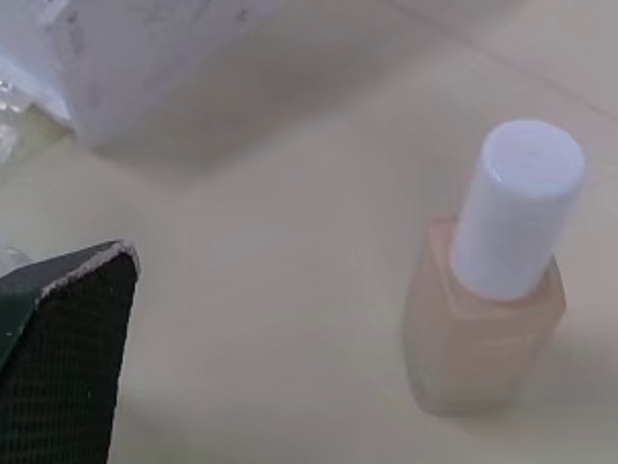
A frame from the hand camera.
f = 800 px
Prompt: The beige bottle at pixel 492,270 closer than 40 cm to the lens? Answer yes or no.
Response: yes

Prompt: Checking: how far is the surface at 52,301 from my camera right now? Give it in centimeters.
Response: ~7.7 cm

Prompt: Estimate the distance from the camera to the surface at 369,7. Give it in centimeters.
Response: ~36.0 cm

